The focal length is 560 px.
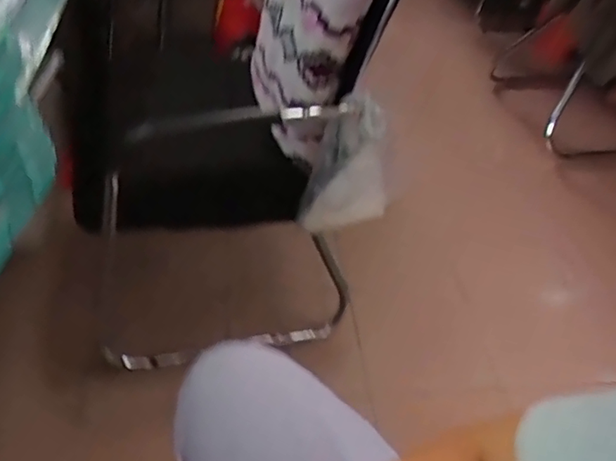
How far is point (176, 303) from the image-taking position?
125.5 cm

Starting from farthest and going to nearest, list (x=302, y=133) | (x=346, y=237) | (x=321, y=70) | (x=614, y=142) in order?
(x=614, y=142)
(x=346, y=237)
(x=302, y=133)
(x=321, y=70)

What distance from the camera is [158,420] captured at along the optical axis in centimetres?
118.5

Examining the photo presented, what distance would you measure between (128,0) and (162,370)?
3.098 ft

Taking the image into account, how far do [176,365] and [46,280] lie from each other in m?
0.364

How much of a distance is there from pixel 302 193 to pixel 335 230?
120 mm

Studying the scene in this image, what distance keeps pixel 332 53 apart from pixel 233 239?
44.3 centimetres

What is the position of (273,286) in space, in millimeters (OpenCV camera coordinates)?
(-72, 116, 1164)

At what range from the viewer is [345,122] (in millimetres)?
837

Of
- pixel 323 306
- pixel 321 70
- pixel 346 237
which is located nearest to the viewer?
pixel 321 70

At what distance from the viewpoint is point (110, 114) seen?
3.259 ft

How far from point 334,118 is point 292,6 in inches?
6.71

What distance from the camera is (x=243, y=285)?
1.184 m

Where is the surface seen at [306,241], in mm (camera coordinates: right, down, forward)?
(-3, 20, 1020)

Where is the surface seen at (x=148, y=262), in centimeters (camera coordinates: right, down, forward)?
(-33.8, 6.8, 119.0)

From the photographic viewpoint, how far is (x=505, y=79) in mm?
1484

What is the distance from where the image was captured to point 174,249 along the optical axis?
1.150 meters

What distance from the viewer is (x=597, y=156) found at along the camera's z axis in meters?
1.442

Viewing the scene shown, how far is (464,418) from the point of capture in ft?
4.062

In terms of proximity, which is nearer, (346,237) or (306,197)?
(306,197)

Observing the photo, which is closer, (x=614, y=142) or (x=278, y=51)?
(x=278, y=51)

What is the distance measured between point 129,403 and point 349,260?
0.548 metres
